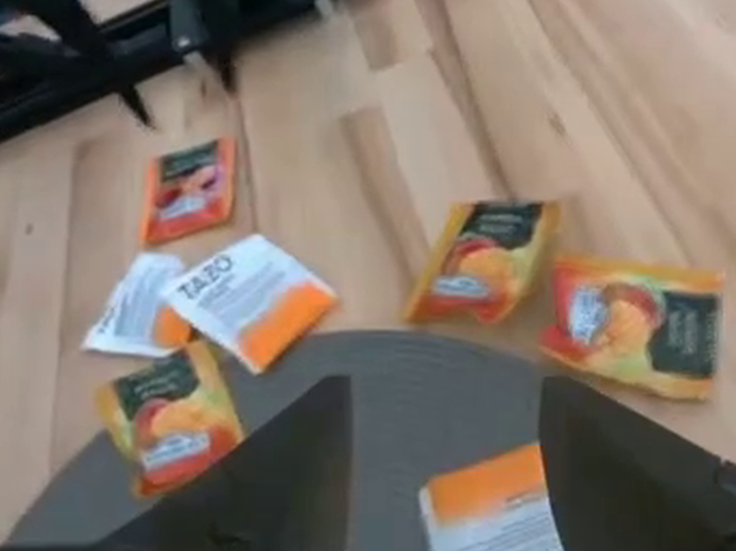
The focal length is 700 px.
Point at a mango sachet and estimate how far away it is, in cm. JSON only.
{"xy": [635, 328], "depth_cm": 30.8}
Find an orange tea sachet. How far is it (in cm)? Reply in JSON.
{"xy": [487, 252], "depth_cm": 34.9}
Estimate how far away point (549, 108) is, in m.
0.403
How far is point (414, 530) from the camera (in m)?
0.294
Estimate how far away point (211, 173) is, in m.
0.457
